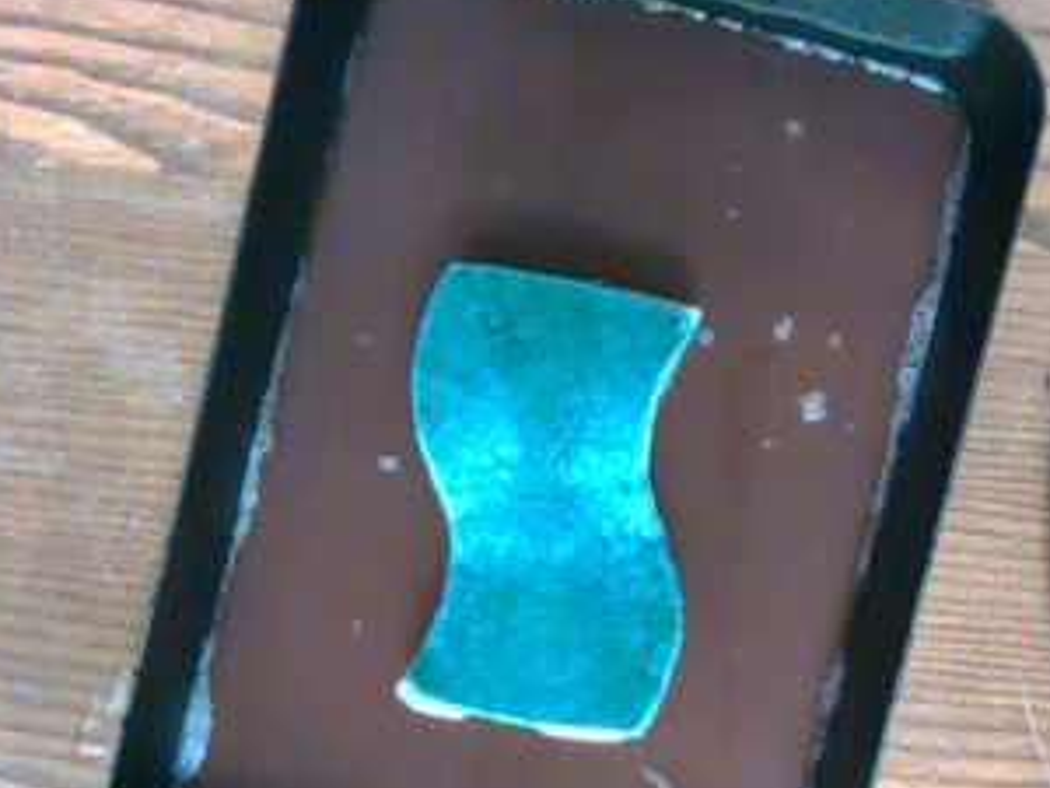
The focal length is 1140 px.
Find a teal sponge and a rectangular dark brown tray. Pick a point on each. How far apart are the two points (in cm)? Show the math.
Teal sponge: pixel (537, 495), depth ~ 29.3 cm
Rectangular dark brown tray: pixel (841, 390), depth ~ 32.1 cm
Gap in the image plane ~ 8.8 cm
Depth gap = 32.1 - 29.3 = 2.8 cm
Total distance = sqrt(gap in the image plane**2 + depth gap**2) = sqrt(8.8**2 + 2.8**2) = 9.2 cm
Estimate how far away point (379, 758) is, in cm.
31.8
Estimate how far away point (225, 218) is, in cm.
31.5
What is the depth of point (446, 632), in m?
0.295
